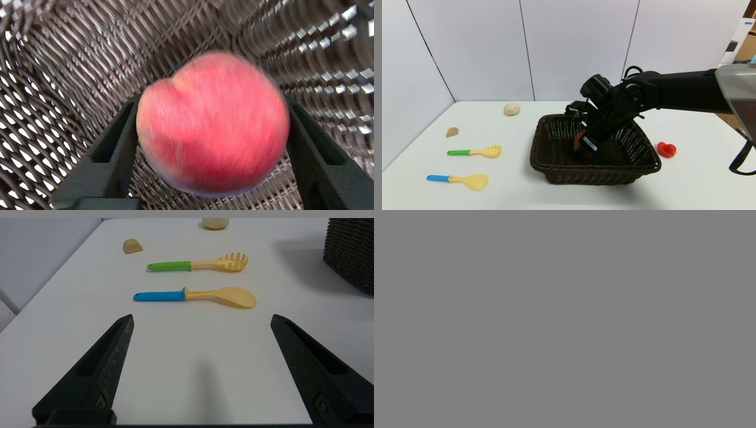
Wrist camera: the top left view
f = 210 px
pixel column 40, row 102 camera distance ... 6.0 inches
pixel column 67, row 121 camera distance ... 6.2 inches
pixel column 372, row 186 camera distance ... 2.8 inches
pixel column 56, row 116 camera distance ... 6.1 inches
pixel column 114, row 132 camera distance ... 4.0 inches
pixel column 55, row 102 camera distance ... 6.1 inches
